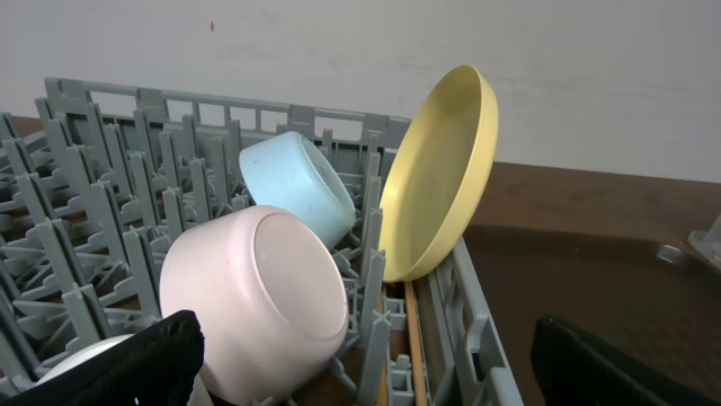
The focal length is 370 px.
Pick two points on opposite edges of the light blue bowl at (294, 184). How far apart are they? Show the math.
True span: about 10.1 cm
Opposite edges: (262, 141), (335, 243)
Span in pixels = sqrt((335 - 262)^2 + (243 - 141)^2) = 125 px
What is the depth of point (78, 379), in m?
0.062
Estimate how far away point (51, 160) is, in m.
0.402
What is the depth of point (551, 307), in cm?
34.6
